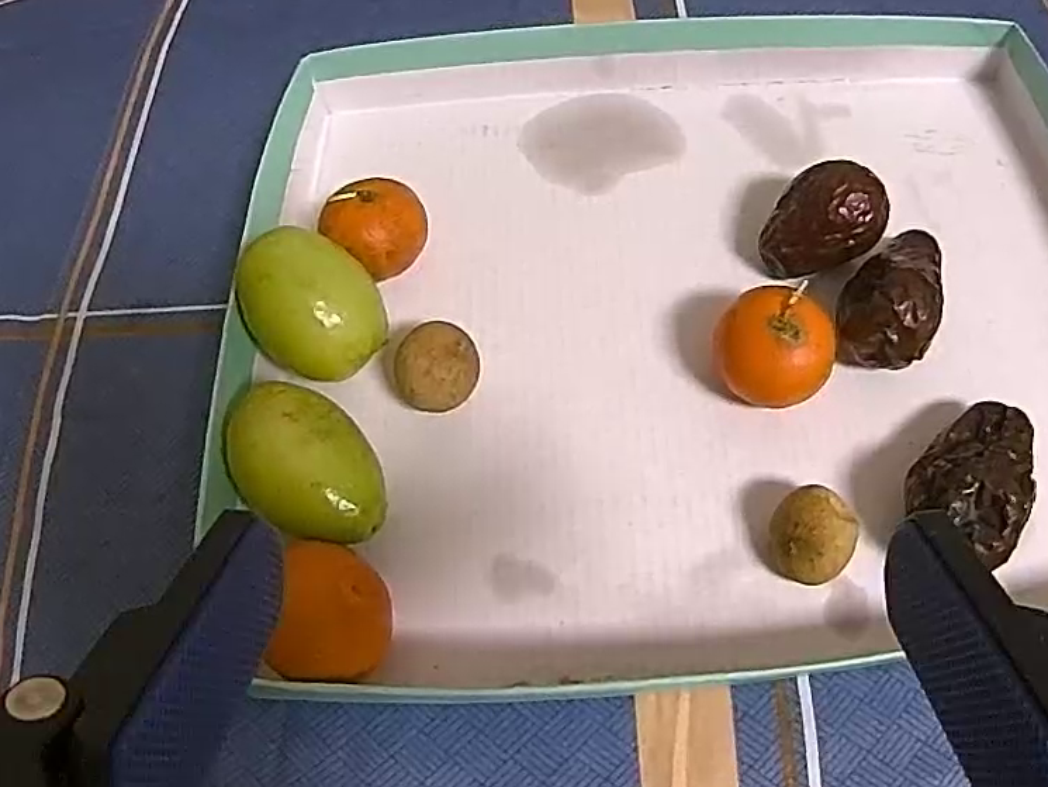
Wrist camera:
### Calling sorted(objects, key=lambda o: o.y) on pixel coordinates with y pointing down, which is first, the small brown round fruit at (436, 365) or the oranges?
the oranges

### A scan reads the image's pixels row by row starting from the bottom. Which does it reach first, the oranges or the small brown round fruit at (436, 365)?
the small brown round fruit

